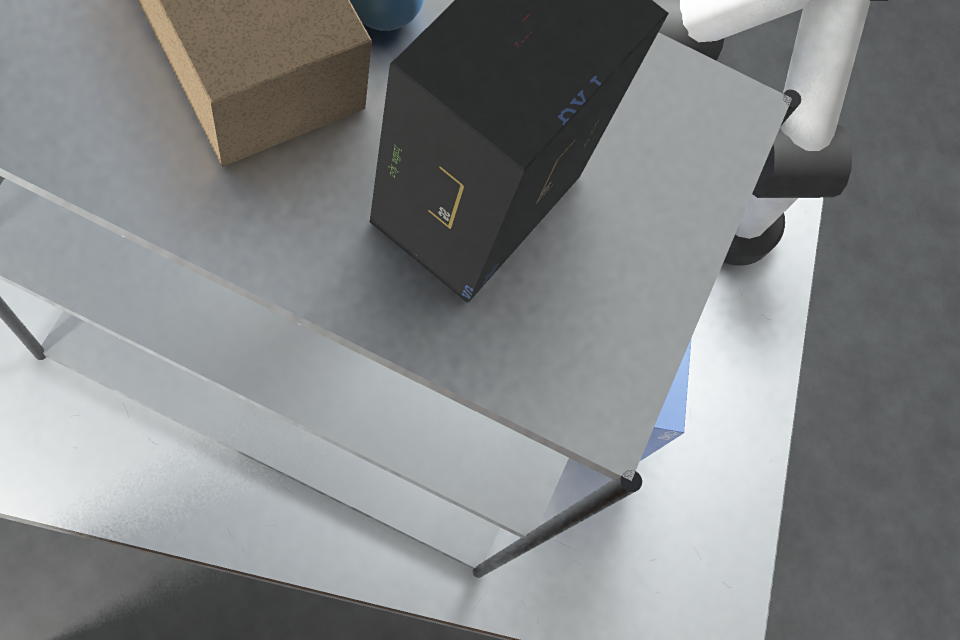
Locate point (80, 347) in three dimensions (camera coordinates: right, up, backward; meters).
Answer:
(-0.377, -0.026, -1.047)

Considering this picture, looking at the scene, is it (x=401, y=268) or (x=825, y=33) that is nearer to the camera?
(x=401, y=268)

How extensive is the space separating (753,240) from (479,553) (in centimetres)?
43.2

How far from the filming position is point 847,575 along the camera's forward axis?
5.901 feet

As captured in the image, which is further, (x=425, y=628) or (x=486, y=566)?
(x=425, y=628)

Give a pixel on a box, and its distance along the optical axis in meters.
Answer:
(498,123), 0.418 meters

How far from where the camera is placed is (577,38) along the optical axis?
0.434 m

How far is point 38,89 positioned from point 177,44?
9.6cm

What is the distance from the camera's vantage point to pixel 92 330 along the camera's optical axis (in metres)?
1.054

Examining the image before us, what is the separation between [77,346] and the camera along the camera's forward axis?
3.435 feet

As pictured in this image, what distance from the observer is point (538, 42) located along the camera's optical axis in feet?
1.415

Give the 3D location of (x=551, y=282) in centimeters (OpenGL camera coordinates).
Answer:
(3.7, 1.9, -57.4)

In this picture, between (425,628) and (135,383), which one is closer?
(135,383)

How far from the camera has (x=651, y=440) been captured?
0.999m

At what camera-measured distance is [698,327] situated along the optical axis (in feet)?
3.801

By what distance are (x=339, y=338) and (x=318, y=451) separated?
0.518m

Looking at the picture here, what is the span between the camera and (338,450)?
3.455ft

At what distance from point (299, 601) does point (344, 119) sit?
121.9cm
